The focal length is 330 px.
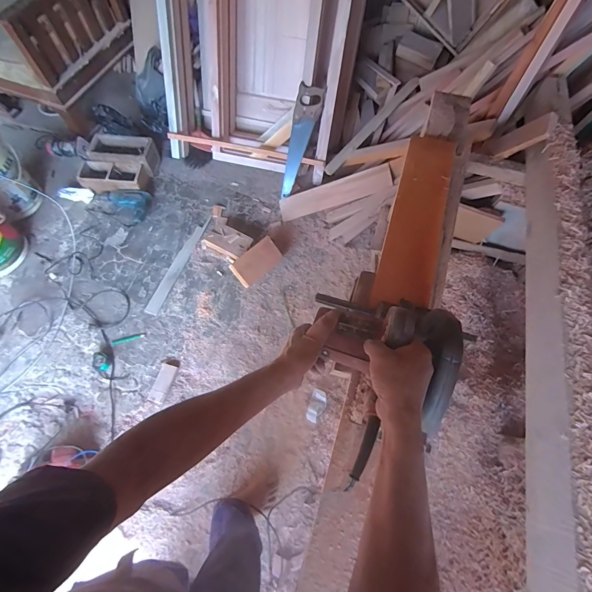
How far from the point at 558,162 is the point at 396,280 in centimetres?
62.0

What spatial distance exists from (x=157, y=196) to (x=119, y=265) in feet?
1.377

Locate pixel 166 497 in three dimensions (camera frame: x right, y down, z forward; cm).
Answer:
(-45.3, 70.5, 114.1)

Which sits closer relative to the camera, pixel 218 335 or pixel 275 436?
pixel 275 436

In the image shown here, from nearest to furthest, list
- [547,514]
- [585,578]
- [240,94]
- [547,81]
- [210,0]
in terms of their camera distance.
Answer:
[585,578] → [547,514] → [547,81] → [210,0] → [240,94]

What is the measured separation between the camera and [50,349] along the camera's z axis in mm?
1339

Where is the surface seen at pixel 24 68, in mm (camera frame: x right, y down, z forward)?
(-1298, -1092, 1566)

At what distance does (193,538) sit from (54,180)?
1.880m

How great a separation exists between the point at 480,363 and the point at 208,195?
1504 millimetres

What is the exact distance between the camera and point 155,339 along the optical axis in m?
1.378

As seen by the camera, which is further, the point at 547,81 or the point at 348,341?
the point at 547,81

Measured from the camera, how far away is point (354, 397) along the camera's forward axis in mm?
572

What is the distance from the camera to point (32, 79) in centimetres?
160.1

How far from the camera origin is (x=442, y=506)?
3.407 feet

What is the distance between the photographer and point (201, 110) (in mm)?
1854

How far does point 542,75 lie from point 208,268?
145.6 cm

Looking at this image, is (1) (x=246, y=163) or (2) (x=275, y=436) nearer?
(2) (x=275, y=436)

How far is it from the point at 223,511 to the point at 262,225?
1.204 m

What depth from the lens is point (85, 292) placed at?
57.42 inches

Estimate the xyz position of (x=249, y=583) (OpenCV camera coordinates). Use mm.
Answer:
(-90, 555, 631)

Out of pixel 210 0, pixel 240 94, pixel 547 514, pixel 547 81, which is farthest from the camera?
pixel 240 94

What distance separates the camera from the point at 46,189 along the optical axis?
178.3cm

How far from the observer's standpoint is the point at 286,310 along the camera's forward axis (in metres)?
1.441
